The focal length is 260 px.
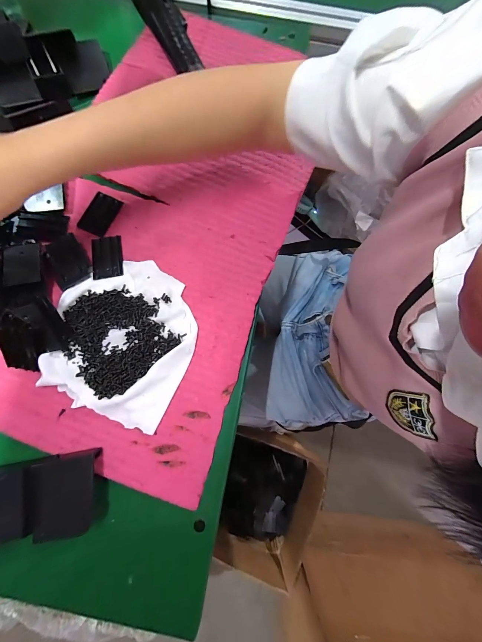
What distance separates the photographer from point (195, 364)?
29.7 cm

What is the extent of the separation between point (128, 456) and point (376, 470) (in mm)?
1077

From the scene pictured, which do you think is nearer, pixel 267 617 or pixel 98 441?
pixel 98 441

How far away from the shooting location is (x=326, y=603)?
554 mm

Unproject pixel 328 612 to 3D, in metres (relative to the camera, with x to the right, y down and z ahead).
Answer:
(0.179, 0.600, 0.536)

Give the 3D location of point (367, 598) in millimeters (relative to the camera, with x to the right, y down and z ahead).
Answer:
(279, 610, 573)

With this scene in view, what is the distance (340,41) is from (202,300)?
0.47 meters

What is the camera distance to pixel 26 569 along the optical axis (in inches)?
9.95

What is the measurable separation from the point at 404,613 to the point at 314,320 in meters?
0.67

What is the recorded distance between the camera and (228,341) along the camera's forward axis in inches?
11.93

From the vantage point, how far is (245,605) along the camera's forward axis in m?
0.92

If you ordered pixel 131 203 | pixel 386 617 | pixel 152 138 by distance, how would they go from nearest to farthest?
pixel 152 138, pixel 131 203, pixel 386 617

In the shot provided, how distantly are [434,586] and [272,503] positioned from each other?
436 mm

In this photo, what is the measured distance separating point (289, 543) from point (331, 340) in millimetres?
762

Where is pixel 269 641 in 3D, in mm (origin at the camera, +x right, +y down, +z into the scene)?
(89, 1008, 817)

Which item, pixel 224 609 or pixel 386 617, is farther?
pixel 224 609

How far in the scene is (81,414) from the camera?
285 mm

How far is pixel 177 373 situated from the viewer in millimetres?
293

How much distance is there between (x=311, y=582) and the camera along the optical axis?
603 mm

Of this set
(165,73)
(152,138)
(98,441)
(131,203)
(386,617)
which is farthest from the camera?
(386,617)

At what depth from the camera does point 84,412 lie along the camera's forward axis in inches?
11.27

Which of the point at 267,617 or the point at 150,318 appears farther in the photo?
the point at 267,617

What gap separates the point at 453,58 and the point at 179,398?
35.0 cm
